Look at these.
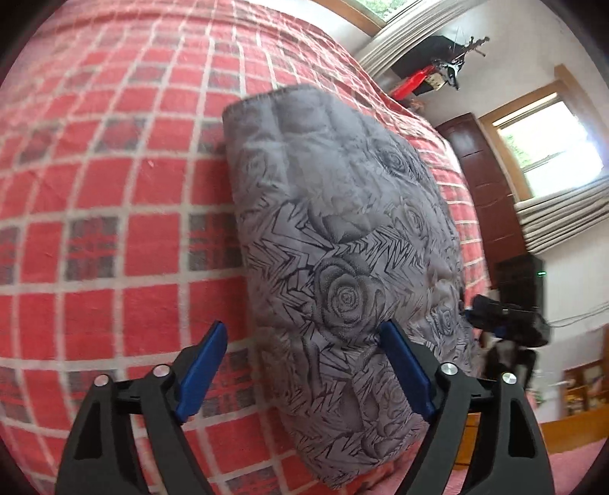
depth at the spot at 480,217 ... 1756 millimeters
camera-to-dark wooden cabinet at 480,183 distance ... 1714 millimeters
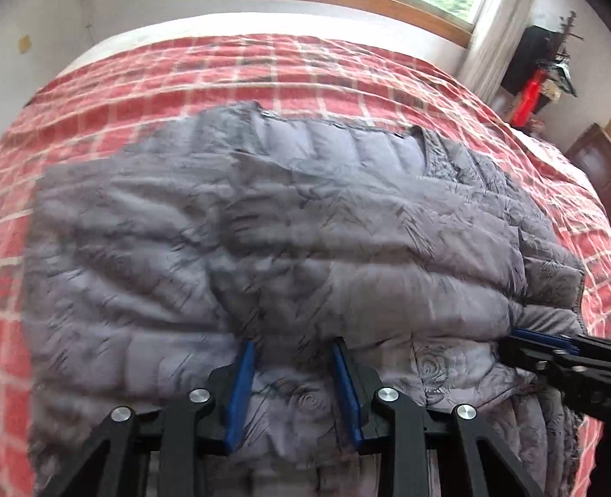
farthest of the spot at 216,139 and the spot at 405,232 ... The spot at 216,139
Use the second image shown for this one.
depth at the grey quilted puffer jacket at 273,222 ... 118 millimeters
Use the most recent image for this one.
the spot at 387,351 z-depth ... 109 millimeters
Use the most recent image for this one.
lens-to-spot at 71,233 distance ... 98 millimeters
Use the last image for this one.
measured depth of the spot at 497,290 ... 129 millimeters
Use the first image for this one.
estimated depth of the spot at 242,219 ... 139 millimeters
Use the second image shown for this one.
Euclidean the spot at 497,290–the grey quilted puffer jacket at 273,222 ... 134 millimeters
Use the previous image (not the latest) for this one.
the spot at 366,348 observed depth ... 111 millimeters
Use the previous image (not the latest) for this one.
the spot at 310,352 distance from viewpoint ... 110 millimeters
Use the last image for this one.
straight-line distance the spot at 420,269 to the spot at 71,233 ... 176 millimeters
